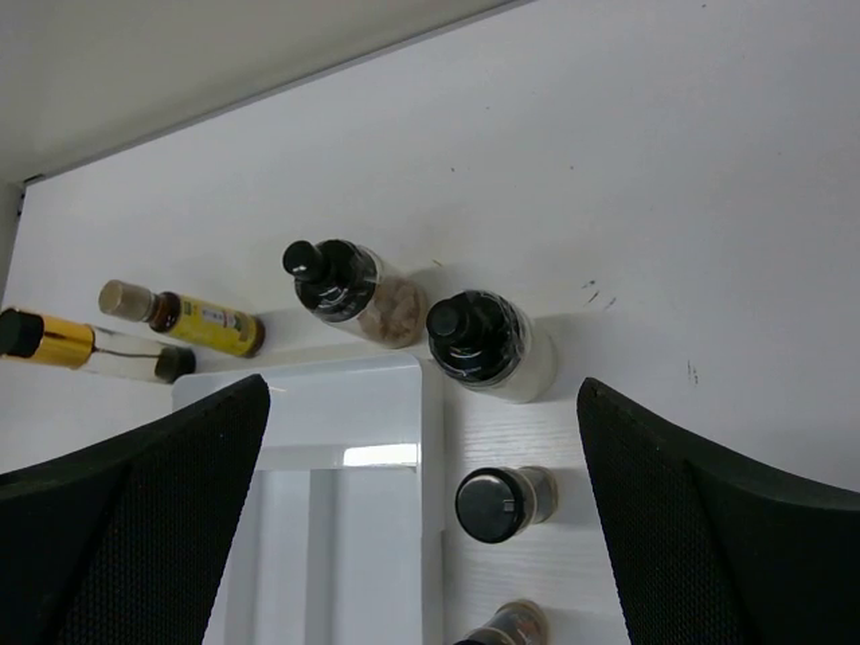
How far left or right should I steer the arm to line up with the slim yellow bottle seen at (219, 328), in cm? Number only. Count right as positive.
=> -19.7
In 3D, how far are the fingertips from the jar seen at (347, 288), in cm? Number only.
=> 22.9
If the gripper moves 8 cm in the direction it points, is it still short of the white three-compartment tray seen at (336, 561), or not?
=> no
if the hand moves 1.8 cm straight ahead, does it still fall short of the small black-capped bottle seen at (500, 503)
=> yes
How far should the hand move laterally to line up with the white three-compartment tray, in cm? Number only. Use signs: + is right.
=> -8.1
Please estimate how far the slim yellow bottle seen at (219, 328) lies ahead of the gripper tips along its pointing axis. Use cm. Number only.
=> 21.7
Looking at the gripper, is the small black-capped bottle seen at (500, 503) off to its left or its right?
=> right
